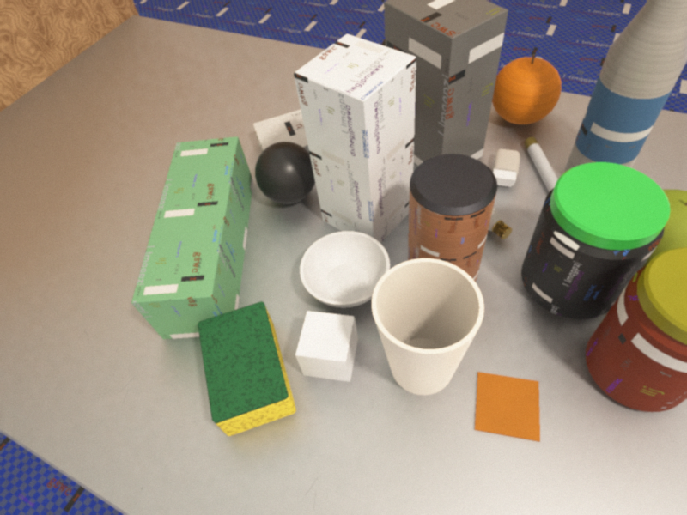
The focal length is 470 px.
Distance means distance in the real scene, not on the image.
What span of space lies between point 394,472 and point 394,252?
206mm

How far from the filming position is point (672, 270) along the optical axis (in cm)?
30.0

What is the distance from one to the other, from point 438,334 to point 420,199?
120 millimetres

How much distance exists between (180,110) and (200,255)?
0.338 metres

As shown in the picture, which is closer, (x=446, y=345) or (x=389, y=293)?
(x=389, y=293)

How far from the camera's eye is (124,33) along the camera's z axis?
812 millimetres

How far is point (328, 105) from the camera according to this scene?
1.209 ft

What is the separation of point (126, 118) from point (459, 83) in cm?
47.0

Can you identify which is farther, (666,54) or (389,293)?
(666,54)

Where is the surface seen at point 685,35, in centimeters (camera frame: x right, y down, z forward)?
(27.0, -17.5, 37.3)

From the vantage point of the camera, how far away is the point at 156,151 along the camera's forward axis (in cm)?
61.1

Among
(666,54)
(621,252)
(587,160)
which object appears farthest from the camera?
(587,160)

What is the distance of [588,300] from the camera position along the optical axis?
0.383 meters

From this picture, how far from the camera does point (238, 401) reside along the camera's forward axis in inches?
14.07

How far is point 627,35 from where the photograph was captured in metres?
0.389

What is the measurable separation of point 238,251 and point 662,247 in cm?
37.6

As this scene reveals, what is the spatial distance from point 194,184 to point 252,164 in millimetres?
124

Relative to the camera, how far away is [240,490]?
1.170 ft

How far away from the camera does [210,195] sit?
17.90 inches

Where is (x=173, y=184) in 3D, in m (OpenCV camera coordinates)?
(-0.169, -0.073, 0.469)

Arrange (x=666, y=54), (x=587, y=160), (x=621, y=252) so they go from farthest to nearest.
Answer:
(x=587, y=160) > (x=666, y=54) > (x=621, y=252)

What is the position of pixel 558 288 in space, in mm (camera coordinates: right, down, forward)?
(176, 26, 386)
